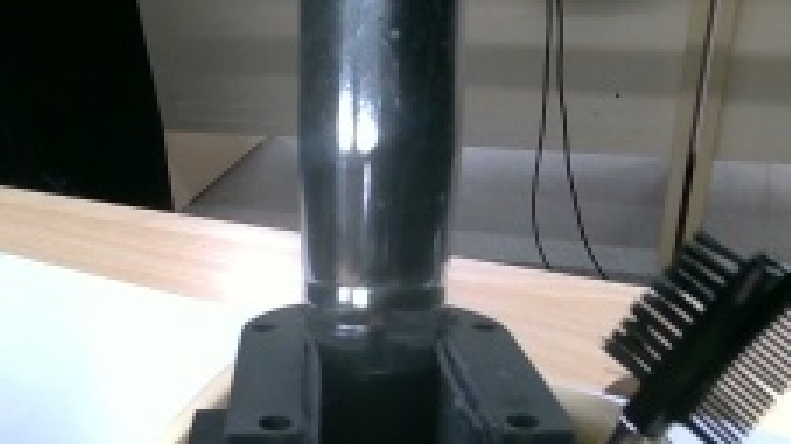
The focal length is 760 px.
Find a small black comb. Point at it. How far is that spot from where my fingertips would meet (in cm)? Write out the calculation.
Where the fingertips would meet: at (363, 368), depth ≈ 11.2 cm
Small black comb: at (733, 323), depth ≈ 10.3 cm
Ahead = object depth - fingertip depth = 10.3 - 11.2 = -0.9 cm
Right of the fingertips ≈ 5.0 cm
Down from the fingertips ≈ -0.7 cm
Total distance = √(ahead² + right² + down²) = √((-0.9)² + 5.0² + (-0.7)²) = 5.1 cm
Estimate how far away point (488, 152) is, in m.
1.434
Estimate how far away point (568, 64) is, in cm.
126.9
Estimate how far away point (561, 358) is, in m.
0.323
